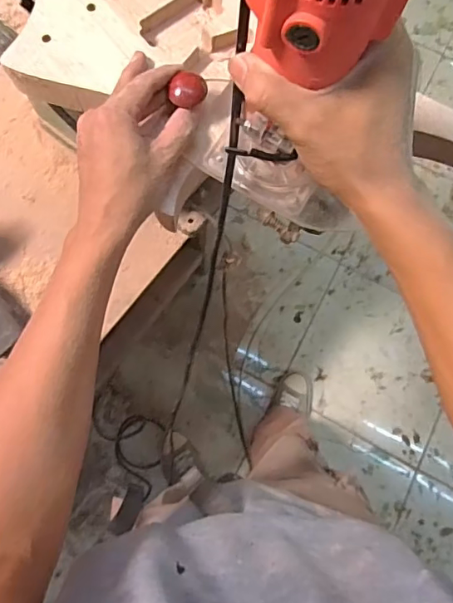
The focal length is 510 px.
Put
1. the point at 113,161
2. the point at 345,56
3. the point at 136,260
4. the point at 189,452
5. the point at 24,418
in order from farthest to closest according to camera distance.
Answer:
the point at 189,452 → the point at 136,260 → the point at 113,161 → the point at 24,418 → the point at 345,56

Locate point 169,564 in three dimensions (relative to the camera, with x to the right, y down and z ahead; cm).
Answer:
(-4.3, 18.7, 39.2)

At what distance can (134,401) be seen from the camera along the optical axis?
4.431 feet

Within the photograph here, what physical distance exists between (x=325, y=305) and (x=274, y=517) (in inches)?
40.42

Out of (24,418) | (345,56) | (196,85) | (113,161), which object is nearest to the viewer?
(345,56)

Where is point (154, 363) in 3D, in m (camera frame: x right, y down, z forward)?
(-0.193, 0.156, 1.359)

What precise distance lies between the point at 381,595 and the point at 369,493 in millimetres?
1107

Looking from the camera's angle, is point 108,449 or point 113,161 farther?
point 108,449

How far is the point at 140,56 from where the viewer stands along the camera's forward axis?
0.425 m

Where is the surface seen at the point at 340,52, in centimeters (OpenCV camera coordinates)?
(6.1, -13.4, 26.6)

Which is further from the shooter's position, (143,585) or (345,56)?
(143,585)

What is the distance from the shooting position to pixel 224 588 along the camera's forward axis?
1.246 ft

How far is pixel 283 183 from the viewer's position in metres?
0.411

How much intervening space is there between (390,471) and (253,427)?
368 millimetres

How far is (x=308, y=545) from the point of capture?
16.69 inches

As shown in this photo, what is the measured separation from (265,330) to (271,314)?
0.047 m

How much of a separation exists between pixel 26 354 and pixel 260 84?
232 millimetres

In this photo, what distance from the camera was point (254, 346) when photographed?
56.40 inches

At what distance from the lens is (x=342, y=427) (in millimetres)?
1399

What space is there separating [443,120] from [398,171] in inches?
7.09

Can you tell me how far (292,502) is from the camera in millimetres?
545

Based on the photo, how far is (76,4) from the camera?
17.34 inches

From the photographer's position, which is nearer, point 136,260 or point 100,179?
point 100,179
